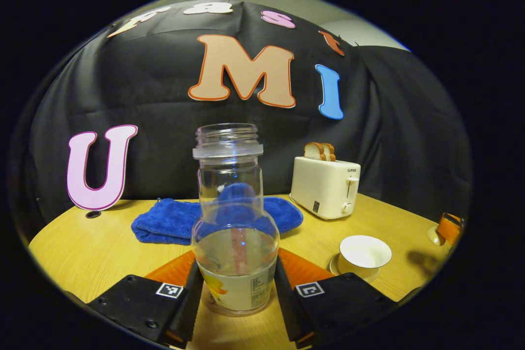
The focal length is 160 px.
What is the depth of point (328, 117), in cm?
49.1
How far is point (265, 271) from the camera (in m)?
0.085
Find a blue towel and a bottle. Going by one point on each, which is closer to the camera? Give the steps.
Blue towel: pixel (171, 225), depth ≈ 26.1 cm
Bottle: pixel (235, 230), depth ≈ 8.3 cm
Compare the depths: 8.3 < 26.1
Closer: bottle
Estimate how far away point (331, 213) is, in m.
0.327
